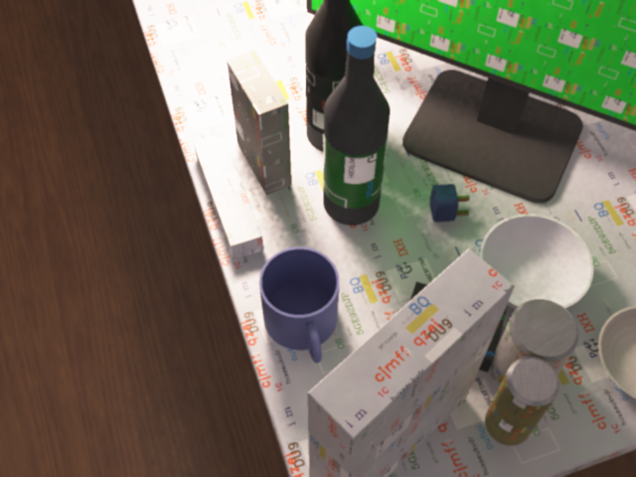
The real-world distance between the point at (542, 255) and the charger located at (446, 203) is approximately 13.9 cm.
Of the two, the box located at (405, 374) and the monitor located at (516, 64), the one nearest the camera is the box.
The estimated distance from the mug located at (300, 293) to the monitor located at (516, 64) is 39.3 cm.
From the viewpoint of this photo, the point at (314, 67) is 101.6 cm away.
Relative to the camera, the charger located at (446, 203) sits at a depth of 105.3 cm.
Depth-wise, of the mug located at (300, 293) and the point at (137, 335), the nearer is the mug located at (300, 293).
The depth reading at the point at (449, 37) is 105.1 cm.
